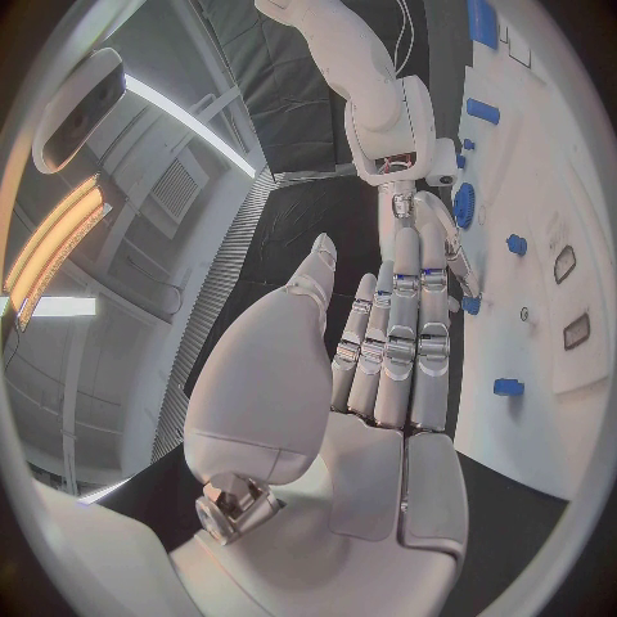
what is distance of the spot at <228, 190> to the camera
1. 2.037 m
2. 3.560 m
1. 2.037 m
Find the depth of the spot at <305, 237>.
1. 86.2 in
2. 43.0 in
2. 43.0 in
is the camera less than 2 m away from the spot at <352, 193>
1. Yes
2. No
1. Yes
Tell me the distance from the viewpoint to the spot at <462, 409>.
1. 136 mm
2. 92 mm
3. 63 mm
1. 136 mm
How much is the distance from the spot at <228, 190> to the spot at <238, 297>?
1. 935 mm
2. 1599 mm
2. 1599 mm
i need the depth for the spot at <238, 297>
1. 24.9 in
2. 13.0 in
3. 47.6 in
3. 47.6 in
